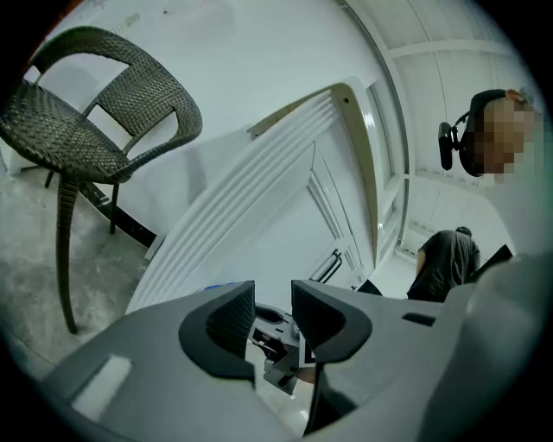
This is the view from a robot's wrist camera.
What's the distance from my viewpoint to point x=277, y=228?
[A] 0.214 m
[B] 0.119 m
A
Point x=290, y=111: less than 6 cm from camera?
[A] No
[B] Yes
A
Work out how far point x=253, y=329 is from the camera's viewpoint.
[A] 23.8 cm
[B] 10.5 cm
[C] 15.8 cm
C
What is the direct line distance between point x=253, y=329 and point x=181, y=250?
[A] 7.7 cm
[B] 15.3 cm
B
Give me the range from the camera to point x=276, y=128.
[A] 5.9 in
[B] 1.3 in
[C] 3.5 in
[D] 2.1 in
A
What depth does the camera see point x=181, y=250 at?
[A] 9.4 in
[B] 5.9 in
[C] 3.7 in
B
